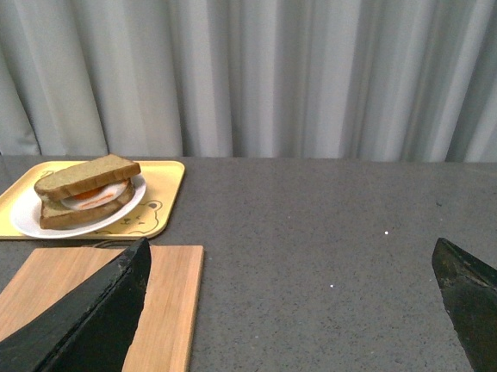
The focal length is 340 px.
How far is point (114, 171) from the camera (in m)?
0.527
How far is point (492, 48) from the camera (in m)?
0.643
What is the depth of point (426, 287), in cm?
43.9
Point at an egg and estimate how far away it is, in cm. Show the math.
Position in the image: (102, 195)
Endpoints: (66, 207), (125, 188)
Span in pixels = sqrt((125 - 66)^2 + (207 - 188)^2) = 62 px
True span ≈ 8.8 cm
Distance from the camera = focal length * true span / span in pixels = 340 * 8.8 / 62 = 48.3 cm
